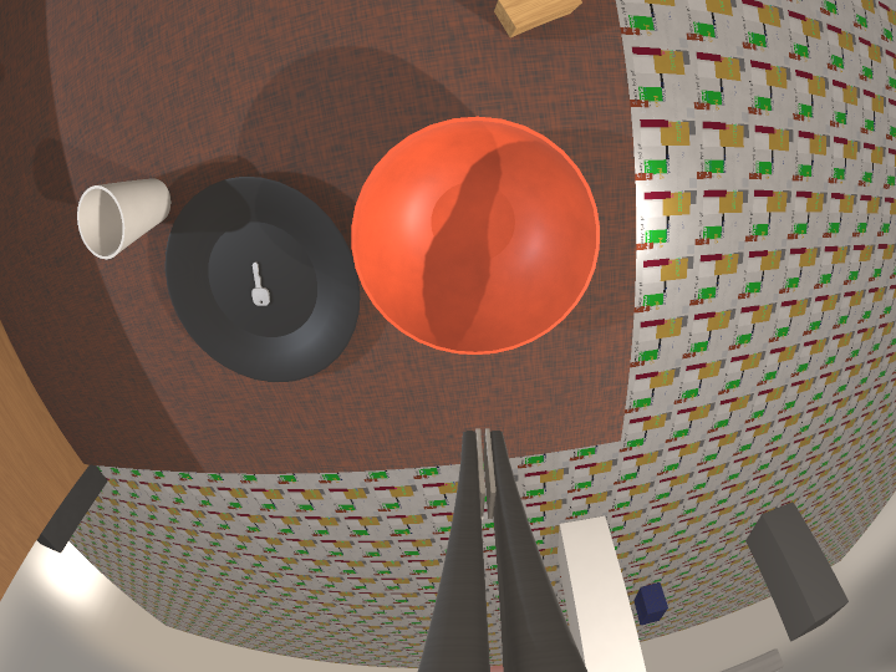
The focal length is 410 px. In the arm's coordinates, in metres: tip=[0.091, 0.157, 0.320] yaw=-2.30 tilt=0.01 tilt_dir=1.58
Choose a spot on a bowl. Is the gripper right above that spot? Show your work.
Bowl: at (476, 235)
Spot straight below the gripper: (465, 235)
Error right in the picture ≈ 0.010 m
Error up in the picture ≈ -0.001 m
Picture right, in the arm's axes = (cos(yaw), sin(yaw)) = (cos(-2.30), sin(-2.30)) = (-0.666, -0.746)
Picture up, in the arm's axes = (-sin(yaw), cos(yaw)) = (0.746, -0.666)
Move = error right × picture right + error up × picture up = 0.010 × (-0.666, -0.746) + (-0.001) × (0.746, -0.666) = (-0.007, -0.007) m
New position = tip + move = (0.091, 0.157) + (-0.007, -0.007) = (0.084, 0.150) m
Distance to move = √((-0.007)² + (-0.007)²) = 0.010 m
Lined up (within 0.02 m)? 0.010 < 0.02, so yes
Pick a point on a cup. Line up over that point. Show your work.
Cup: at (135, 209)
Spot straight below the gripper: (465, 235)
Error right in the picture ≈ -0.316 m
Error up in the picture ≈ 0.065 m
Picture right, in the arm's axes = (cos(yaw), sin(yaw)) = (cos(-2.30), sin(-2.30)) = (-0.666, -0.746)
Picture up, in the arm's axes = (-sin(yaw), cos(yaw)) = (0.746, -0.666)
Move = error right × picture right + error up × picture up = -0.316 × (-0.666, -0.746) + 0.065 × (0.746, -0.666) = (0.259, 0.192) m
New position = tip + move = (0.091, 0.157) + (0.259, 0.192) = (0.350, 0.349) m
Distance to move = √(0.259² + 0.192²) = 0.322 m
Lined up before moving (within 0.02 m)? 0.322 ≥ 0.02, so no
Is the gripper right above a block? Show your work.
Block: at (532, 13)
Spot straight below the gripper: (465, 235)
Error right in the picture ≈ 0.052 m
Error up in the picture ≈ 0.206 m
Picture right, in the arm's axes = (cos(yaw), sin(yaw)) = (cos(-2.30), sin(-2.30)) = (-0.666, -0.746)
Picture up, in the arm's axes = (-sin(yaw), cos(yaw)) = (0.746, -0.666)
Move = error right × picture right + error up × picture up = 0.052 × (-0.666, -0.746) + 0.206 × (0.746, -0.666) = (0.119, -0.176) m
New position = tip + move = (0.091, 0.157) + (0.119, -0.176) = (0.210, -0.019) m
Distance to move = √(0.119² + (-0.176)²) = 0.212 m
Lined up (within 0.02 m)? 0.212 ≥ 0.02, so no
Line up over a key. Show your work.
Key: at (259, 290)
Spot straight below the gripper: (465, 235)
Error right in the picture ≈ -0.223 m
Error up in the picture ≈ -0.053 m
Picture right, in the arm's axes = (cos(yaw), sin(yaw)) = (cos(-2.30), sin(-2.30)) = (-0.666, -0.746)
Picture up, in the arm's axes = (-sin(yaw), cos(yaw)) = (0.746, -0.666)
Move = error right × picture right + error up × picture up = -0.223 × (-0.666, -0.746) + (-0.053) × (0.746, -0.666) = (0.109, 0.202) m
New position = tip + move = (0.091, 0.157) + (0.109, 0.202) = (0.200, 0.359) m
Distance to move = √(0.109² + 0.202²) = 0.230 m
Lined up before moving (within 0.02 m)? 0.230 ≥ 0.02, so no
